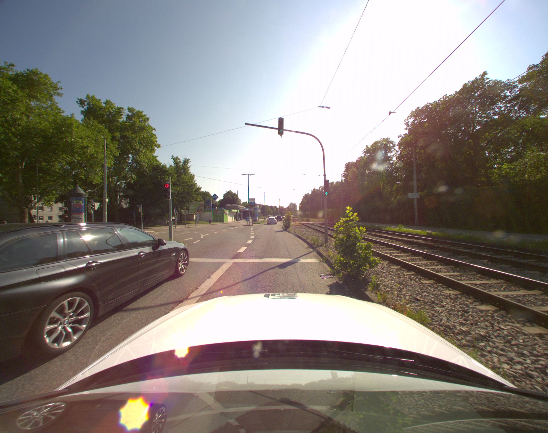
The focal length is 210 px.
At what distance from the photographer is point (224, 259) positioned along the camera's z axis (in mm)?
7478

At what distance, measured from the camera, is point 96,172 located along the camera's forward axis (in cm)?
2767

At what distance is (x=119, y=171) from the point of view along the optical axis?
38.9 meters

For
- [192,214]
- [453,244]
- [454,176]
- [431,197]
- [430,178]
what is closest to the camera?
[453,244]

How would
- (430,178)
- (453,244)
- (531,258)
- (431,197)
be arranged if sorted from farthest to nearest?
(430,178)
(431,197)
(453,244)
(531,258)

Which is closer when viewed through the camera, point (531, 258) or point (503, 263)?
point (503, 263)

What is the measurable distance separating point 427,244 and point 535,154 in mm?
21710

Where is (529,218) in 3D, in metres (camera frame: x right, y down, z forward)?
(14.36, 0.20, 11.71)

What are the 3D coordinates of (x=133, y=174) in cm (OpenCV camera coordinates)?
(-2968, -818, 4221)

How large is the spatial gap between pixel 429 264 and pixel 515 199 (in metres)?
11.6

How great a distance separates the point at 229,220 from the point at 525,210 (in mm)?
61437

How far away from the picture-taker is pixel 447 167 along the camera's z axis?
18.4 metres

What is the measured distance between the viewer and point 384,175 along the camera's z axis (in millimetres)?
38030

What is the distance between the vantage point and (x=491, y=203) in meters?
13.8

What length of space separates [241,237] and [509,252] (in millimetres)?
13322

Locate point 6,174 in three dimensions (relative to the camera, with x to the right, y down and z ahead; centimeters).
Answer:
(-2933, -438, 2212)

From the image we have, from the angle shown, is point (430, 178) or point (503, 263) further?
point (430, 178)

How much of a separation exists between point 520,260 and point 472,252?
163cm

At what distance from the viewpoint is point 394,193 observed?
127ft

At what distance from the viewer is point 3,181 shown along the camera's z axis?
23.6m

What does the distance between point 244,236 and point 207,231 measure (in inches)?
326

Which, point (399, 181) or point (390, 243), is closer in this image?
point (390, 243)

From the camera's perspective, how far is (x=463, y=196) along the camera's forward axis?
1575 centimetres
